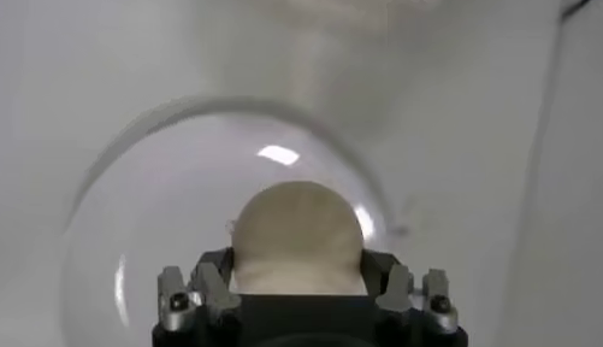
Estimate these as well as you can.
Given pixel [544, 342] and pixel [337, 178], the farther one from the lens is pixel [544, 342].
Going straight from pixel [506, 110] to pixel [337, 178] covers two hundred twenty-six millimetres.
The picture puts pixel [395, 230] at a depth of four hundred thirty-one millimetres.
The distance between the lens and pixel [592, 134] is four hundred ninety-four millimetres.
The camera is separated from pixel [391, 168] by four hundred twenty-eight millimetres.
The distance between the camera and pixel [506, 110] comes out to four hundred sixty-two millimetres.
